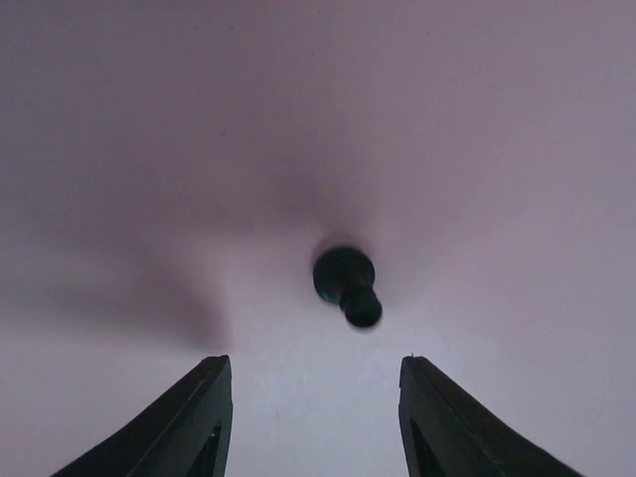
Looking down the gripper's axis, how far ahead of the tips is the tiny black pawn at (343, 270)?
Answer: 0.010 meters.
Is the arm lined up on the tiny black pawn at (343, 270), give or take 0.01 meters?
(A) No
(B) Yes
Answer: A
